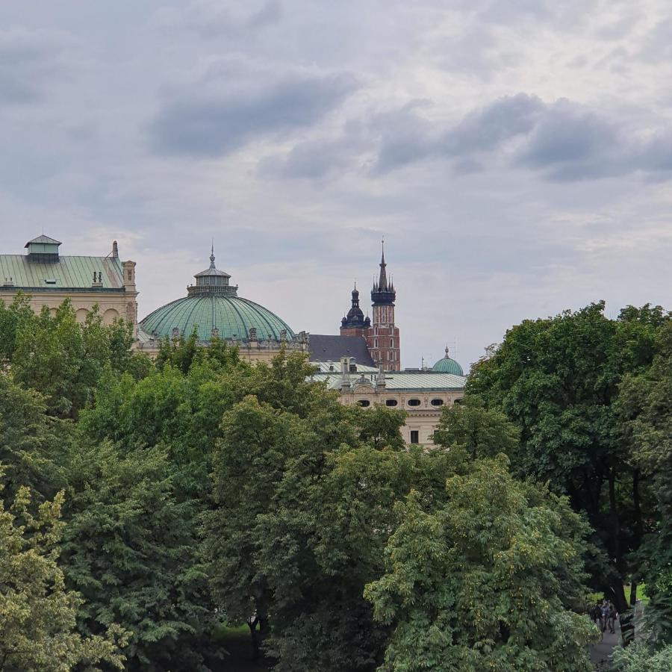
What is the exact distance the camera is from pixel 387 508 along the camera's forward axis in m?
40.2

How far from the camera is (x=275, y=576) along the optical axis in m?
40.7

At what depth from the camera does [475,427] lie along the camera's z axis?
4612cm

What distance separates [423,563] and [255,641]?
17496mm

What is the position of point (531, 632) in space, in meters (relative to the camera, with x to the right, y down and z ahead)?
(5.67, 8.62, 33.94)

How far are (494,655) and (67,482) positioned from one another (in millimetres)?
20331

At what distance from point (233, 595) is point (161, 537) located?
5.84 meters

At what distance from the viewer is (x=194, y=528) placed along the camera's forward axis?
48.0 meters

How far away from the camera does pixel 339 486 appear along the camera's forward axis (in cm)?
4069

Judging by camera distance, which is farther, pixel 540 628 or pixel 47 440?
pixel 47 440

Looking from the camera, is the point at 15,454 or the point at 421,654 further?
the point at 15,454

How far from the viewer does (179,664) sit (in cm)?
4516

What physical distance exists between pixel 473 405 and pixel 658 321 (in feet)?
37.0

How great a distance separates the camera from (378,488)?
40.1m

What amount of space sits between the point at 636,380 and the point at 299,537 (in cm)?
1466

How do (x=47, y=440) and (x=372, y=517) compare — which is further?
(x=47, y=440)

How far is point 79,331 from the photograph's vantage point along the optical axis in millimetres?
67750

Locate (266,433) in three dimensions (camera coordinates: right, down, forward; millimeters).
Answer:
(-2664, 3718, 44562)

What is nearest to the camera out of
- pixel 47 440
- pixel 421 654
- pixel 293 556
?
pixel 421 654

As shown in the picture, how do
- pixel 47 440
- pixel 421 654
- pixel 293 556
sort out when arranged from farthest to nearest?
pixel 47 440 → pixel 293 556 → pixel 421 654

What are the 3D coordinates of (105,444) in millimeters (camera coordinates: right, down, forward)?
(-10108, 4767, 51250)

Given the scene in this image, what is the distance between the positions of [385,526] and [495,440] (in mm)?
7821

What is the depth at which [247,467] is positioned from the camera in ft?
145
